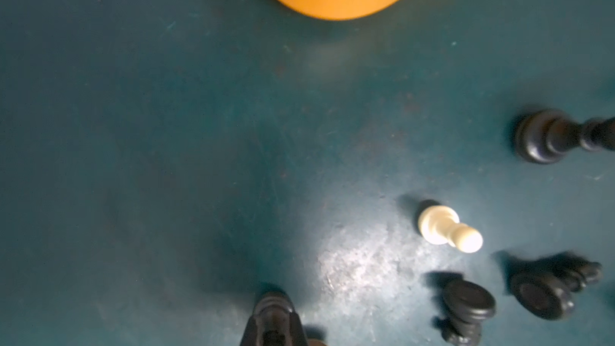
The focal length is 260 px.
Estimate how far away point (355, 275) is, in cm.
11.6
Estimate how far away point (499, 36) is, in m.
0.103
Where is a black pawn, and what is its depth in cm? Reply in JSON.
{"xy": [545, 281], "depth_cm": 10.3}
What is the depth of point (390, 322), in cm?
11.9
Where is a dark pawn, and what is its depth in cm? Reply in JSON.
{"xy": [469, 302], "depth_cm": 10.5}
